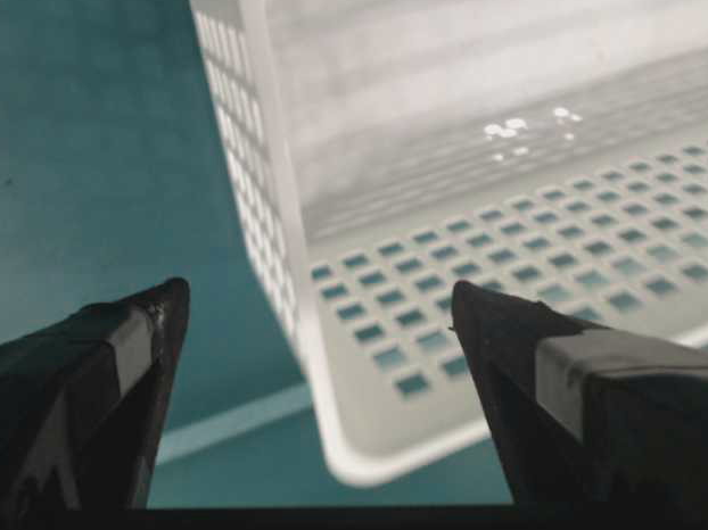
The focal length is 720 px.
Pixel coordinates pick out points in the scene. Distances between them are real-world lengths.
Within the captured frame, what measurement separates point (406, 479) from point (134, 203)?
19.6 cm

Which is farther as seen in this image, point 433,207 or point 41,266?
point 433,207

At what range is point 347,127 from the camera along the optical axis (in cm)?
29.2

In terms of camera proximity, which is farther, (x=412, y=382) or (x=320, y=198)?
(x=320, y=198)

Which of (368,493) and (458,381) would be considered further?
(368,493)

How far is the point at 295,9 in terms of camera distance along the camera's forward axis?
268 mm

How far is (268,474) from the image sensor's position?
33.7 centimetres

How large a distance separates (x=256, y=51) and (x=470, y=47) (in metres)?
0.17

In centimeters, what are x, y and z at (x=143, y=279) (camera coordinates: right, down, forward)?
(-8.2, 0.6, 28.2)

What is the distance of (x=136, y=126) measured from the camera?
0.26m

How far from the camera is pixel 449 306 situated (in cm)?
25.2

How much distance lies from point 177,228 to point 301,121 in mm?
64

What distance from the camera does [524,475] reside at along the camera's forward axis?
128 mm

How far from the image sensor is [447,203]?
0.32m

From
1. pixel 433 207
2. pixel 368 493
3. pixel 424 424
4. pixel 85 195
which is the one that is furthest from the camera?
pixel 368 493

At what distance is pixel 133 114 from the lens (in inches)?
10.23

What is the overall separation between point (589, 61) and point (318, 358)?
0.22 meters

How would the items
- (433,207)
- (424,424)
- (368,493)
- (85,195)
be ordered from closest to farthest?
(424,424), (85,195), (433,207), (368,493)

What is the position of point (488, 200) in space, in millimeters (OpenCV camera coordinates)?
(59, -28, 318)

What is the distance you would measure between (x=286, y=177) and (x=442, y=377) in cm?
8.8

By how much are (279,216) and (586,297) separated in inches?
4.85

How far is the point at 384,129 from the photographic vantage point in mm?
298

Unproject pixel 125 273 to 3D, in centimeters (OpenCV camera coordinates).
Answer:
(-8.8, 0.3, 27.8)
